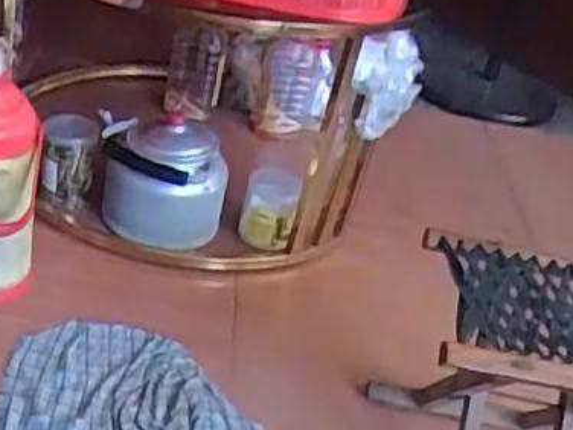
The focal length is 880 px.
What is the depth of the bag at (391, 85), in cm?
141.0
